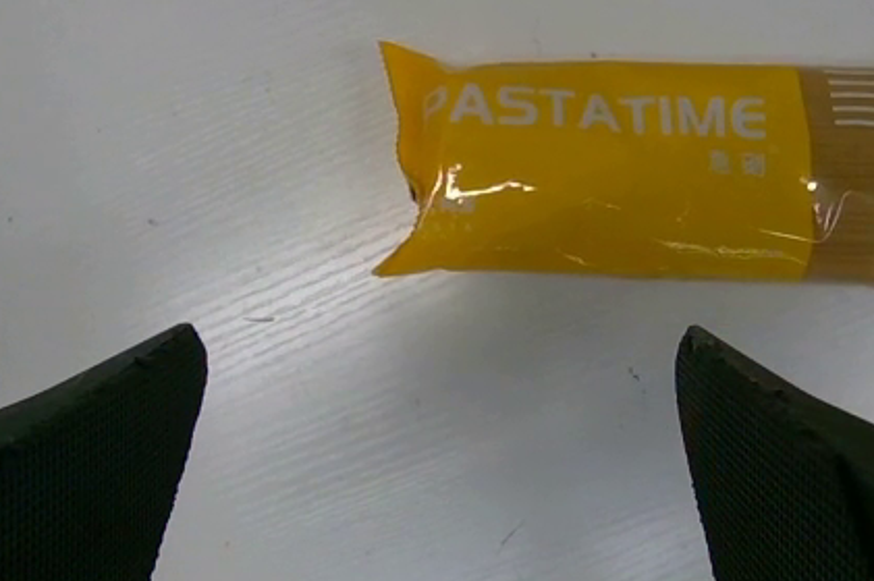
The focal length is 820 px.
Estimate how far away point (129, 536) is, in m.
0.117
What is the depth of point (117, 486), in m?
0.112
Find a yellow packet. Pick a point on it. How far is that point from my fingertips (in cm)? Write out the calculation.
Where the fingertips would meet: at (433, 339), depth ≈ 14.9 cm
Yellow packet: at (542, 167), depth ≈ 28.2 cm
Ahead = object depth - fingertip depth = 28.2 - 14.9 = 13.3 cm
Right of the fingertips ≈ 3.2 cm
Down from the fingertips ≈ -4.5 cm
Total distance = sqrt(ahead^2 + right^2 + down^2) = sqrt(13.3^2 + 3.2^2 + (-4.5)^2) = 14.4 cm
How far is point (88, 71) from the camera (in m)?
0.319
